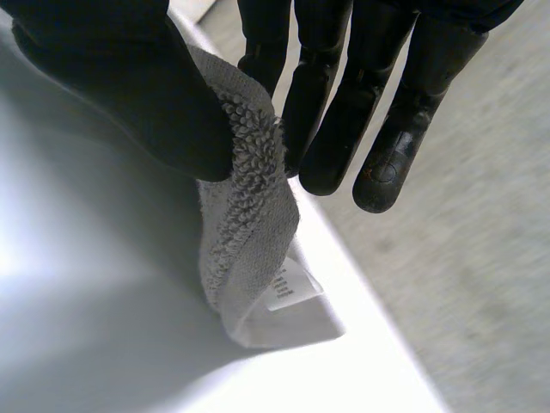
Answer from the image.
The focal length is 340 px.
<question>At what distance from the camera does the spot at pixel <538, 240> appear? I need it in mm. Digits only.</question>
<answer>530</answer>
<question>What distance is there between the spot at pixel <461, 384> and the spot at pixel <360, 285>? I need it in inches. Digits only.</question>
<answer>8.9</answer>
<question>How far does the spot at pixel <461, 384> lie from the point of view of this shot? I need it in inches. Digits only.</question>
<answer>22.1</answer>
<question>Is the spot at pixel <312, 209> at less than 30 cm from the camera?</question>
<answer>nope</answer>
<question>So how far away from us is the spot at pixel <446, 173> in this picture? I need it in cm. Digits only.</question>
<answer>60.5</answer>
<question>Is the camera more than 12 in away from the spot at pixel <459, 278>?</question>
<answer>yep</answer>
